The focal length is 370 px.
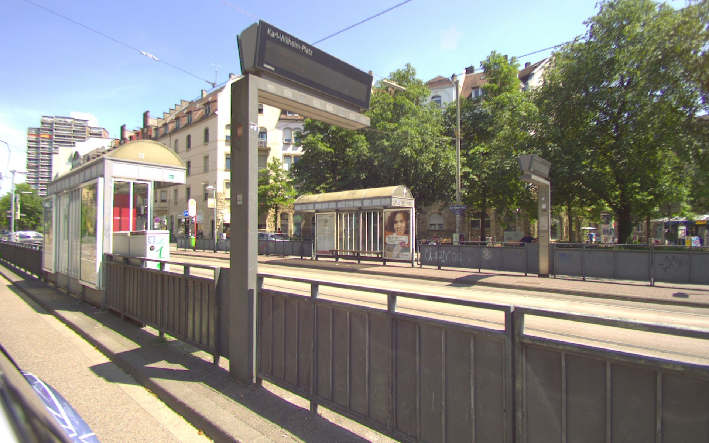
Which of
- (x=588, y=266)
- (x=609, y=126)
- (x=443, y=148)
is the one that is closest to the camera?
(x=588, y=266)

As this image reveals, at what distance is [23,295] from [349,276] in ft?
27.8

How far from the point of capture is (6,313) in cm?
663

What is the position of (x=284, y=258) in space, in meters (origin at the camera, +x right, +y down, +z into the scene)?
(-3.20, 1.87, 18.33)

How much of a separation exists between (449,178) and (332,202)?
12216mm

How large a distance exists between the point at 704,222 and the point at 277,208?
4349 centimetres

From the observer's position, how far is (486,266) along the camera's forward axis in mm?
11546

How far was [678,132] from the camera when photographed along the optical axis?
45.8 ft

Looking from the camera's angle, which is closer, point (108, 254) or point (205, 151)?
point (108, 254)

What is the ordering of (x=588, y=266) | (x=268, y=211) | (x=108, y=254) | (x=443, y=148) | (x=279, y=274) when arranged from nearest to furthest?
1. (x=108, y=254)
2. (x=588, y=266)
3. (x=279, y=274)
4. (x=443, y=148)
5. (x=268, y=211)

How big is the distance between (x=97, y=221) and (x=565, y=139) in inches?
786

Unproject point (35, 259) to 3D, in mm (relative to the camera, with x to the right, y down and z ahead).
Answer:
(-9142, 1116, 10745)

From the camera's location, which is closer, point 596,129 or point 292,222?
point 596,129

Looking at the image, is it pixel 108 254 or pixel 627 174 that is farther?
pixel 627 174

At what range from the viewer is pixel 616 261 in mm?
9408

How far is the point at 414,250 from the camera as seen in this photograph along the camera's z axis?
13355mm

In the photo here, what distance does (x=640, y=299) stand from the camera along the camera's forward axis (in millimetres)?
7486

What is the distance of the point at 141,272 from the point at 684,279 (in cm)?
1114

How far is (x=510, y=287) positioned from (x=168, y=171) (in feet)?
26.9

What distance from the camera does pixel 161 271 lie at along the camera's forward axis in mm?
5231

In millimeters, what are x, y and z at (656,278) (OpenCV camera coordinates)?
(7366, 1361, 8839)

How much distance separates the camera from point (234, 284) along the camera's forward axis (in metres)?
10.4

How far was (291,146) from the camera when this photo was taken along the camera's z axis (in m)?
46.0
